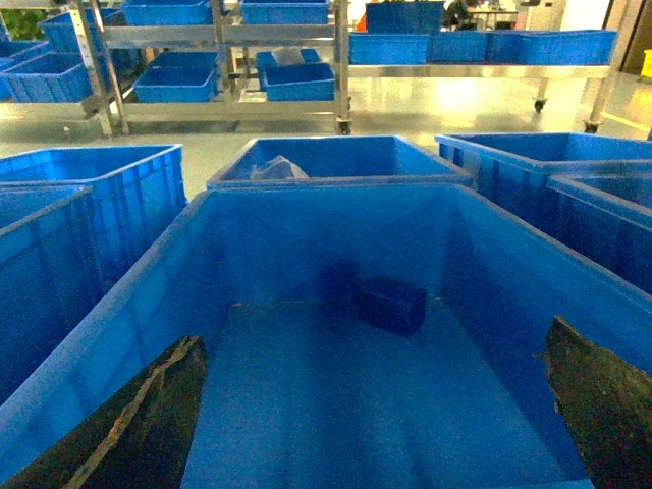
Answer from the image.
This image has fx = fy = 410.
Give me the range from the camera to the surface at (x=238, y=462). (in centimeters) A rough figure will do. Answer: 33
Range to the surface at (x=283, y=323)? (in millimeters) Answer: 504
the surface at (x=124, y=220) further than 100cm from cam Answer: no
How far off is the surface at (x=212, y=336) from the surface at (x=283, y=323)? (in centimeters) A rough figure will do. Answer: 9
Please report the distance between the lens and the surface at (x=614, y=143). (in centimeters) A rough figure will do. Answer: 84
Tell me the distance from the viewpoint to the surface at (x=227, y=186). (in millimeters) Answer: 508
